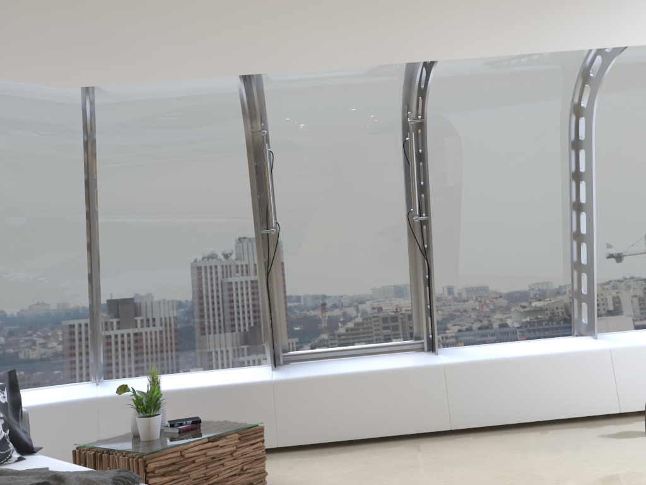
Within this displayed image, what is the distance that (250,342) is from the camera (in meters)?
5.47

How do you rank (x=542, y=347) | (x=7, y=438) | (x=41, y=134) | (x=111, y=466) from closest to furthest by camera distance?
(x=7, y=438)
(x=111, y=466)
(x=41, y=134)
(x=542, y=347)

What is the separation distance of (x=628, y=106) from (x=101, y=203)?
5052 mm

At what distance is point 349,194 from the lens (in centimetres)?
533

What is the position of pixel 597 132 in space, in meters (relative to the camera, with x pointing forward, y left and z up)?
(5.37, -2.64, 1.06)

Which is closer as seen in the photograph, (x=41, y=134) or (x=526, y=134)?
(x=41, y=134)

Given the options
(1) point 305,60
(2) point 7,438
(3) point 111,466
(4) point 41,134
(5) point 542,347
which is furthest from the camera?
(5) point 542,347

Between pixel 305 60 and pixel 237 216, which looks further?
pixel 237 216

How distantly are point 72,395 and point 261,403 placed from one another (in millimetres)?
1653

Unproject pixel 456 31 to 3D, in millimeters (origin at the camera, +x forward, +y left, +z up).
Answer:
(3703, -883, 1397)

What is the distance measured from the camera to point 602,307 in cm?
561

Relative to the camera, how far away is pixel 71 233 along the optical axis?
5149 millimetres

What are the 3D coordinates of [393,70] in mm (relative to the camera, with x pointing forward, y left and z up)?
(4860, -616, 1493)

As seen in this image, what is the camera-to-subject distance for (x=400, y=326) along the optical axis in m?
5.53

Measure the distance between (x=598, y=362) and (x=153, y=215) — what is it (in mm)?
4311

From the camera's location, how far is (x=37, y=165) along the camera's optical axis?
4924mm

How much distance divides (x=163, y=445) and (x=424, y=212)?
3087mm

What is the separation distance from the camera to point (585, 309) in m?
5.57

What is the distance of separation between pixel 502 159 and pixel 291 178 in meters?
2.03

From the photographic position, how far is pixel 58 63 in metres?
3.64

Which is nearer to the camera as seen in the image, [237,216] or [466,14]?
[466,14]

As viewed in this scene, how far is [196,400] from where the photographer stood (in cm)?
493

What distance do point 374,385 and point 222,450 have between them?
1.74 metres
